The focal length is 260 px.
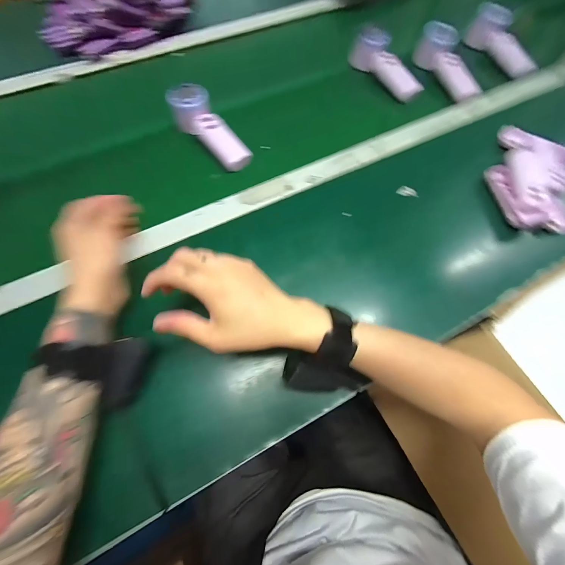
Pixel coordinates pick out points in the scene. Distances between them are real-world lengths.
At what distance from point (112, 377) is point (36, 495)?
10.1 cm

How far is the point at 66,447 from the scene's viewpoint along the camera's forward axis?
240 millimetres

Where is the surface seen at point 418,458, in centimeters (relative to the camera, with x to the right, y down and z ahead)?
(20.3, 26.3, 39.0)

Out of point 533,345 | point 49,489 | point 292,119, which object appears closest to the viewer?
point 49,489

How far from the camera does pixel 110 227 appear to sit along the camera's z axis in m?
0.305

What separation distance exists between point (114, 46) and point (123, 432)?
70.1cm

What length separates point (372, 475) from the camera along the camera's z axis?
1.350 feet

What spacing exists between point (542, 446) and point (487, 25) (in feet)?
2.543

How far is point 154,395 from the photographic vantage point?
31.3 cm

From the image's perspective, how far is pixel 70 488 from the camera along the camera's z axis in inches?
9.46

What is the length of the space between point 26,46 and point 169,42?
501 millimetres

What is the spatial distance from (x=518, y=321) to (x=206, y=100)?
974mm

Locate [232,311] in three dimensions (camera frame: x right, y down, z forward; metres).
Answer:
(-0.046, 0.026, 0.240)

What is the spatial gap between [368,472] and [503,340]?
2.257 feet

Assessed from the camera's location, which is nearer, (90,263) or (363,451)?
(90,263)

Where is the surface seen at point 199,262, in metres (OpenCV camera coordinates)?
(-0.078, -0.018, 0.246)

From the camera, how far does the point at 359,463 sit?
1.400 feet

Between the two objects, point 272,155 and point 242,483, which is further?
point 272,155

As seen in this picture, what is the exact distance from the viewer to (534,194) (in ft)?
1.289

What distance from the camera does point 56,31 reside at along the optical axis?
0.512m

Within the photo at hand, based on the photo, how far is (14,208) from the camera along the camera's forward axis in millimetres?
527

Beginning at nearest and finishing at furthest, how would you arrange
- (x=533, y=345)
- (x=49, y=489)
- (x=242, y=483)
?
(x=49, y=489)
(x=242, y=483)
(x=533, y=345)

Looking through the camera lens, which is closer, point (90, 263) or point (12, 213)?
point (90, 263)
